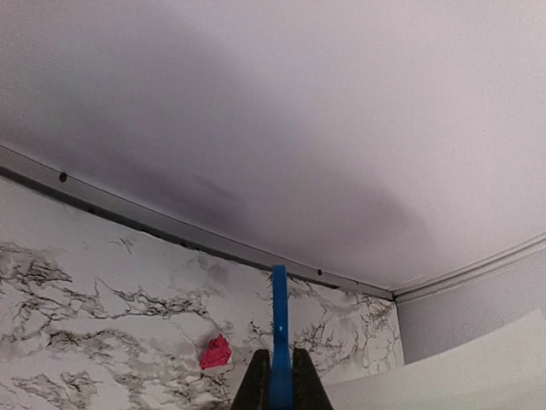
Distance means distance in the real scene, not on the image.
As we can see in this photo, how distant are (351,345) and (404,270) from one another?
19.1 cm

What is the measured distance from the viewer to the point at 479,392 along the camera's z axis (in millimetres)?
127

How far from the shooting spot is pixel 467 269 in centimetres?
59.0

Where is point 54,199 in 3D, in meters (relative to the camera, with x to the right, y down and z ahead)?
(-0.206, -0.010, 0.209)

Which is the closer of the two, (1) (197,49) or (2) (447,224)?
(1) (197,49)

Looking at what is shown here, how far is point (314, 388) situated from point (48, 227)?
0.815 feet

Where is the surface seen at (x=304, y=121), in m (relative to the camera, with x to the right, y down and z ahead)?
(0.019, -0.066, 0.207)

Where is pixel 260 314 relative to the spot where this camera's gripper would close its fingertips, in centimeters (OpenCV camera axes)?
(-2.3, 7.4, 24.4)

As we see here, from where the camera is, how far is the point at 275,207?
1.008 feet

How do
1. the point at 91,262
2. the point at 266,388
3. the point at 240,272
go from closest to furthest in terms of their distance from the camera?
the point at 266,388 → the point at 91,262 → the point at 240,272

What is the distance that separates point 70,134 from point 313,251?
1.111 ft

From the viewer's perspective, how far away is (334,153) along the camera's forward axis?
23.8 cm

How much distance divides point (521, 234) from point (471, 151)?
39.0 cm

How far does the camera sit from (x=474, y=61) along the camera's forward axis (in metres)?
0.153

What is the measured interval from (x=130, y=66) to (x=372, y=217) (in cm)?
29.4

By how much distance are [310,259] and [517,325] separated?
1.036 ft

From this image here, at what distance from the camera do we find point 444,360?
0.178m

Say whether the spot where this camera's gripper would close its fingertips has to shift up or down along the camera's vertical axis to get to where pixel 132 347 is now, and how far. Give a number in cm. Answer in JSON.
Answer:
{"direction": "down", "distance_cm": 6.7}

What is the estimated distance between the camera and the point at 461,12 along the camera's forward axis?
0.124 metres

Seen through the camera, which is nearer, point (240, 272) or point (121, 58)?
point (121, 58)

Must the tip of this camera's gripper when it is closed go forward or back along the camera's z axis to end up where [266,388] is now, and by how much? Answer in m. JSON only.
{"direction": "back", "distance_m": 0.019}

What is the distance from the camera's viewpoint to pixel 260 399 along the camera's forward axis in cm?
6.5

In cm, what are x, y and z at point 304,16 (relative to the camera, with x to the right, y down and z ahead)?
(1.5, -10.9, 13.6)

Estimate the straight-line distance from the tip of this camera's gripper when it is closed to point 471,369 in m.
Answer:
0.158

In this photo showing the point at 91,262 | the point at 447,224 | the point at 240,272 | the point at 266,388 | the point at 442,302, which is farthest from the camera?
the point at 442,302

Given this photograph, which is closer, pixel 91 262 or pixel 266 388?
pixel 266 388

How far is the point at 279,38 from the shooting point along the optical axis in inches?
5.84
